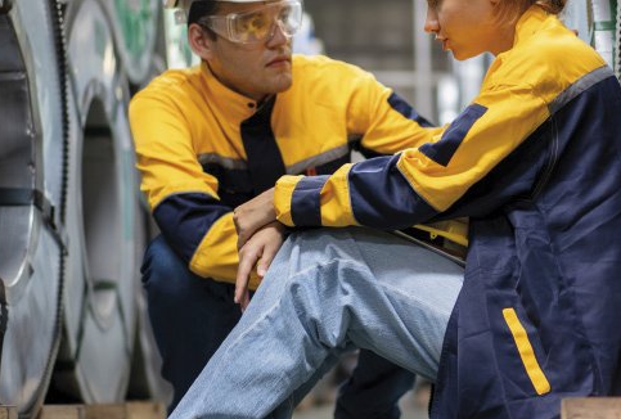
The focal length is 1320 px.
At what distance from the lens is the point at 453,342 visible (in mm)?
2287

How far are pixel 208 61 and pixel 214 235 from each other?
648mm

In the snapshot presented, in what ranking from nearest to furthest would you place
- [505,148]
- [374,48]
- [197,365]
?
[505,148] → [197,365] → [374,48]

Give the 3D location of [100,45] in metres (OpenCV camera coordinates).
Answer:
(-0.70, -0.55, 4.42)

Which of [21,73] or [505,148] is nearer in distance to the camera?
[505,148]

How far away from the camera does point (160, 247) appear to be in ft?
10.3

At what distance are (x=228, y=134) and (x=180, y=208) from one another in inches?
16.1

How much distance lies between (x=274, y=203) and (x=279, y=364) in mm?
312

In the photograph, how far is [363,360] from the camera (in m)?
3.18

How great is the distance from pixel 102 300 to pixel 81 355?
0.67 m

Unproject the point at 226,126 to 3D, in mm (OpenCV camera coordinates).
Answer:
(-206, -205, 3267)

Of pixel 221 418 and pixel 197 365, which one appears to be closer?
pixel 221 418

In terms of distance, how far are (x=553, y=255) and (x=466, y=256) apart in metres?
0.22

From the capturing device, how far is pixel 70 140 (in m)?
3.76

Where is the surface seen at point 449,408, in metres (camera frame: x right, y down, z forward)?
(0.24, 0.34, 2.27)

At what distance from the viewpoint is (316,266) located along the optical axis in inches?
93.1

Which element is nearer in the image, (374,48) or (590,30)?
(590,30)

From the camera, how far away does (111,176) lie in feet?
15.6

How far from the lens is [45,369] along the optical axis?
3377 mm

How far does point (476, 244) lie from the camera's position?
91.1 inches

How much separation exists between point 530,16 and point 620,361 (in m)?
0.66

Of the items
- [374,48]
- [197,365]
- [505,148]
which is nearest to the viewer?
[505,148]

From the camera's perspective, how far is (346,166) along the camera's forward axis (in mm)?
2392
